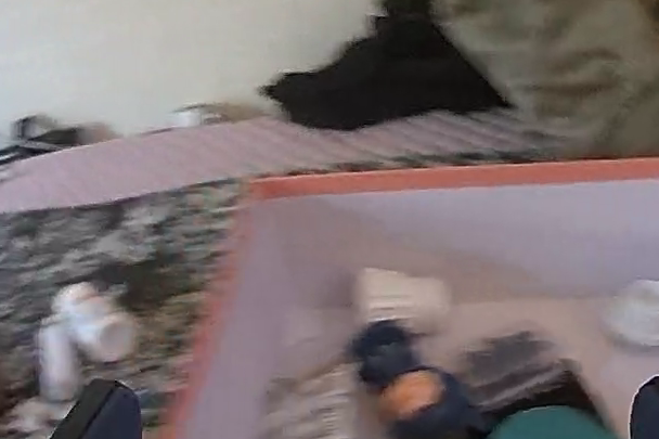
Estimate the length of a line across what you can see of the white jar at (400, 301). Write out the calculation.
True span ~ 7.1 cm
Edge pixels: (354, 294), (452, 310)
Span in the image = sqrt((452 - 354)**2 + (310 - 294)**2) = 99 px
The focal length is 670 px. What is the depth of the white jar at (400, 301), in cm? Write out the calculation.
Depth = focal length * true span / span in the image = 670 * 7.1 / 99 = 48.1 cm
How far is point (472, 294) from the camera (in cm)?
50.4
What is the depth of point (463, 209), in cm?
45.9
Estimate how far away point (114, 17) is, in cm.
84.3
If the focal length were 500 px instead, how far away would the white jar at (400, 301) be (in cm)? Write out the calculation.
Depth = focal length * true span / span in the image = 500 * 7.1 / 99 = 35.9 cm
